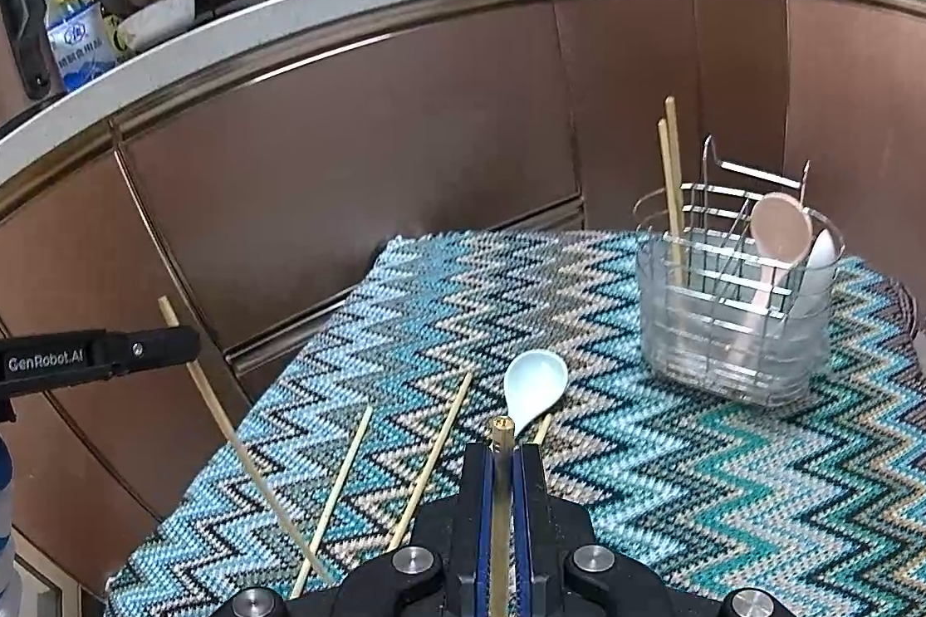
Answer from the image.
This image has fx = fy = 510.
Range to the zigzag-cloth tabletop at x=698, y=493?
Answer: ~30.5 centimeters
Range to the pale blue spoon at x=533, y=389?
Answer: ~39.0 centimeters
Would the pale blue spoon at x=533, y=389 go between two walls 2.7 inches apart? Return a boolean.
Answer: True
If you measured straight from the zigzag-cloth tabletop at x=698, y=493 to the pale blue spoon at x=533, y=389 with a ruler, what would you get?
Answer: ~14.7 centimeters
